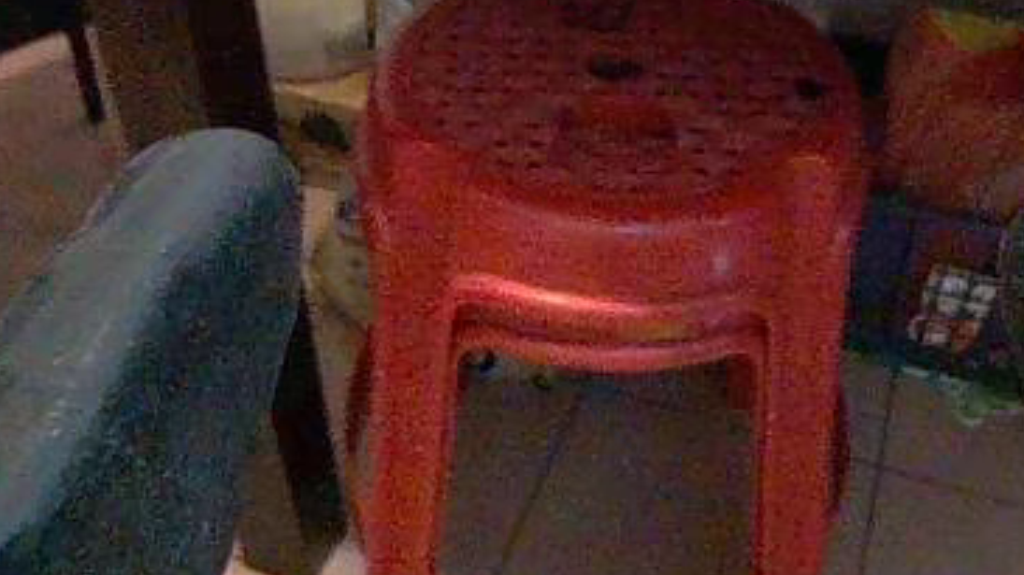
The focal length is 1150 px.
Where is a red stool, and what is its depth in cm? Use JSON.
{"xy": [612, 169], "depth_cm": 61.2}
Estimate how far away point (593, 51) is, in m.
0.689
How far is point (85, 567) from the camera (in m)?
0.062
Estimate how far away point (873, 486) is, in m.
0.989
